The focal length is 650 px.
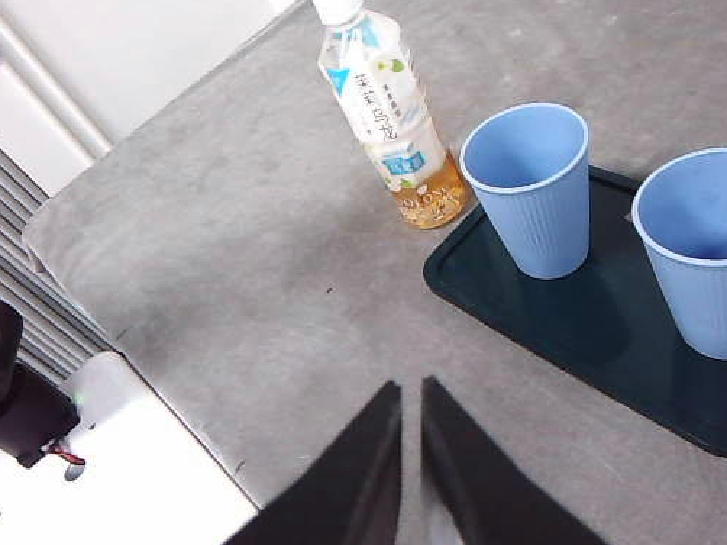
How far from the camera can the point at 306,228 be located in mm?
614

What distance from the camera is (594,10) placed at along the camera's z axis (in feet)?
2.131

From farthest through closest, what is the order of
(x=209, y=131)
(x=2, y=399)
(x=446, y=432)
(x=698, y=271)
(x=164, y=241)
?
(x=209, y=131)
(x=164, y=241)
(x=2, y=399)
(x=698, y=271)
(x=446, y=432)

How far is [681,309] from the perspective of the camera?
1.165 feet

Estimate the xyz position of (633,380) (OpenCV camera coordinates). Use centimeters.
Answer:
(16.5, 6.6, 39.3)

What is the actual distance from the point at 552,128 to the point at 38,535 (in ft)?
1.560

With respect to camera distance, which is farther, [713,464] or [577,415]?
[577,415]

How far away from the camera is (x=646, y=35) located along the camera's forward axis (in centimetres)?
59.5

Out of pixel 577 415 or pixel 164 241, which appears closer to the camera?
pixel 577 415

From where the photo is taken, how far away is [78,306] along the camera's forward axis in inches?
26.74

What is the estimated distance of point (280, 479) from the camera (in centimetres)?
45.8

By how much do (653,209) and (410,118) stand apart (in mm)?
185

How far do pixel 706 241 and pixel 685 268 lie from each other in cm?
8.5

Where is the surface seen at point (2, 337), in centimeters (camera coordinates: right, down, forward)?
(-25.9, 4.6, 49.4)

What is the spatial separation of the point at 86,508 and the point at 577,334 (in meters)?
0.380

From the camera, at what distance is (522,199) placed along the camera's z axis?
1.292 ft

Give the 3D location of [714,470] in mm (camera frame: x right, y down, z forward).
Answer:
(191, 108, 349)

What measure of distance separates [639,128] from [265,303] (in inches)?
13.72

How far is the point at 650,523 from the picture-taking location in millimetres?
347

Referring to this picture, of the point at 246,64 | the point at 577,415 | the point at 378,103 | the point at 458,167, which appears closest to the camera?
the point at 577,415

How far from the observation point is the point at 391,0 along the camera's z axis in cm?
83.2

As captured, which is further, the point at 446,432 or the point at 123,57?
the point at 123,57

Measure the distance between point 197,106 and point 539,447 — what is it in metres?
0.647
